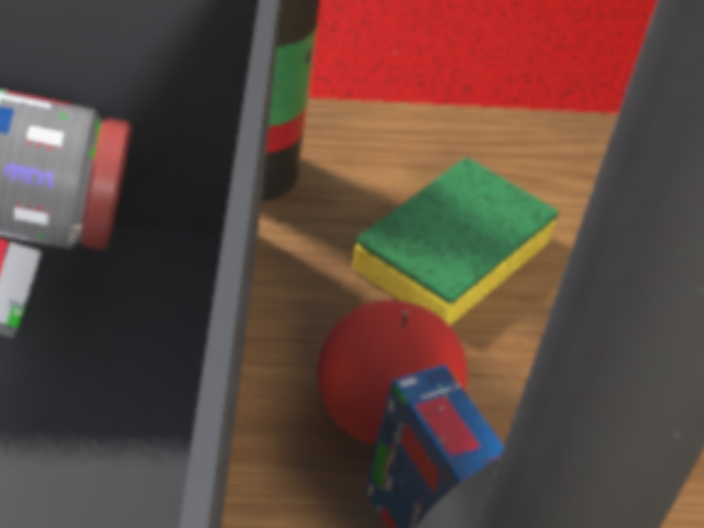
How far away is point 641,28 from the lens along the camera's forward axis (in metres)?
2.10

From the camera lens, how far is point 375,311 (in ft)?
2.06

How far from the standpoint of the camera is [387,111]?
860 millimetres

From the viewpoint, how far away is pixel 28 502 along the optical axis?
0.59 metres

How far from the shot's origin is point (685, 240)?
0.29 metres

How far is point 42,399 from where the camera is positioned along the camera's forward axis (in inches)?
25.22

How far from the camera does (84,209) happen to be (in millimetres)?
605
